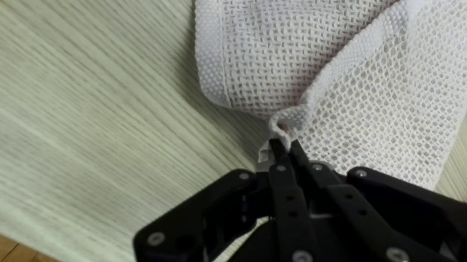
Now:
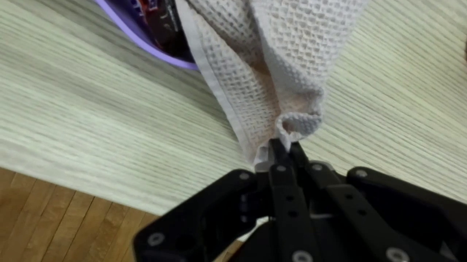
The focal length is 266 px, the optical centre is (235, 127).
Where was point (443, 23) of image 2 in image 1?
hidden
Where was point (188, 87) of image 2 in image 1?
hidden
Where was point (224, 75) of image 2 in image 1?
hidden
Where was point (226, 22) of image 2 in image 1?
hidden
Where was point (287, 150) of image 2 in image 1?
on the gripper
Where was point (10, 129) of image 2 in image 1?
out of view
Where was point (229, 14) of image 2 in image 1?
hidden
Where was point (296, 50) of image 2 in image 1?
hidden
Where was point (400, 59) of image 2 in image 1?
hidden
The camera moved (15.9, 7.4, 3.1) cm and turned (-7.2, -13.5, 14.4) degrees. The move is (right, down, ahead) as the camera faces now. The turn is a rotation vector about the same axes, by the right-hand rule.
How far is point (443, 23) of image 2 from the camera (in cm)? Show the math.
Match in image 1: hidden, so can't triangulate
Depth: about 23.7 cm
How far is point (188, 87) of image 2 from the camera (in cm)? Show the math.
Match in image 1: hidden, so can't triangulate
Depth: about 19.0 cm
